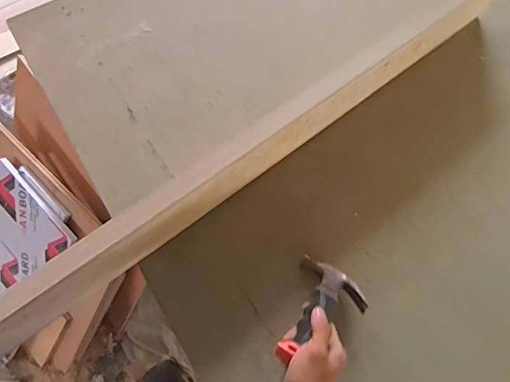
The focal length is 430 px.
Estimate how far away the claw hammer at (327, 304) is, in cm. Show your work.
Opposite edges: (318, 261), (286, 367)
Actual span across the view ≈ 14.7 cm
Span in the image = sqrt((318 - 286)^2 + (367 - 261)^2) = 111 px
Distance from the camera = focal length * actual span / span in the image = 430 * 14.7 / 111 = 56.9 cm
